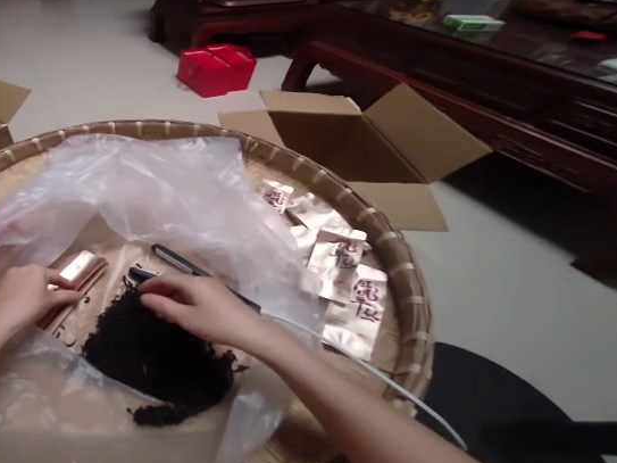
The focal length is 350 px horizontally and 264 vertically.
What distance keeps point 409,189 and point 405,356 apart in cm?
63.4

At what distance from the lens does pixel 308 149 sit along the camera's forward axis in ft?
4.115

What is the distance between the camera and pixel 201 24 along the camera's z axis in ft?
4.984

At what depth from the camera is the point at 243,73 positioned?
1607 mm

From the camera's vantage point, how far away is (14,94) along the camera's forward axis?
67.8 cm

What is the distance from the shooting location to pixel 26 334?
0.350 meters

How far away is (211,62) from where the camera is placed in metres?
1.488

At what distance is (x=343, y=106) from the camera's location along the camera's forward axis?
1.313 m

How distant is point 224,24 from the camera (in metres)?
1.628

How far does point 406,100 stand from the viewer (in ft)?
3.675

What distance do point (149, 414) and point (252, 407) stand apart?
11.4cm

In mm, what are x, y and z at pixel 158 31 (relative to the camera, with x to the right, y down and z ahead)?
(-808, -1680, 1903)

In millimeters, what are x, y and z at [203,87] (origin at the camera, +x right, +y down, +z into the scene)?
(-411, -879, 1556)

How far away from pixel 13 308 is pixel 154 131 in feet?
1.656

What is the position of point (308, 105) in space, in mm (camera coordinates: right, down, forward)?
(31, -569, 1295)

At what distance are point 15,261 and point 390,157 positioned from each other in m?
0.993
